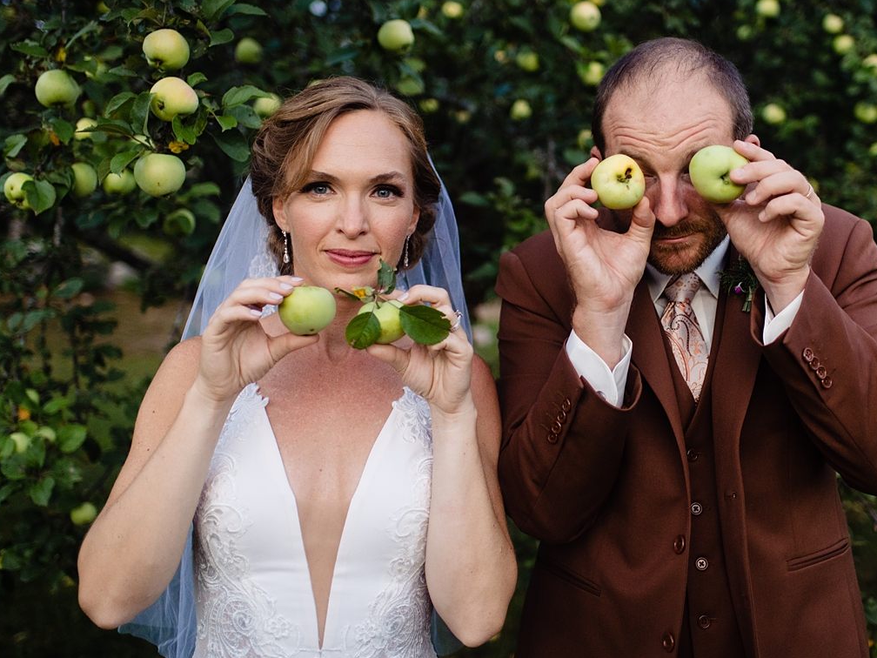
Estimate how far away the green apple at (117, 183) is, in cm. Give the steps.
Opposite edges: (103, 187), (135, 178)
Physical span ≈ 8.5 cm
Apparent span = √((135 - 103)² + (187 - 178)²) = 33 px
Focal length ≈ 790 px
Depth = focal length · physical span / apparent span = 790 · 8.5 / 33 = 203.5 cm
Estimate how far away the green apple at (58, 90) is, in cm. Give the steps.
Opposite edges: (35, 90), (82, 90)
Physical span ≈ 11.5 cm
Apparent span = 82 - 35 = 47 px
Depth = focal length · physical span / apparent span = 790 · 11.5 / 47 = 193.3 cm
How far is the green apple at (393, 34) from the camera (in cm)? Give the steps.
Opposite edges: (377, 36), (413, 36)
Physical span ≈ 11.1 cm
Apparent span = 413 - 377 = 36 px
Depth = focal length · physical span / apparent span = 790 · 11.1 / 36 = 243.6 cm
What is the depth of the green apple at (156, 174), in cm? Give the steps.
Opposite edges: (133, 172), (185, 172)
Physical span ≈ 11.7 cm
Apparent span = 185 - 133 = 52 px
Depth = focal length · physical span / apparent span = 790 · 11.7 / 52 = 177.8 cm
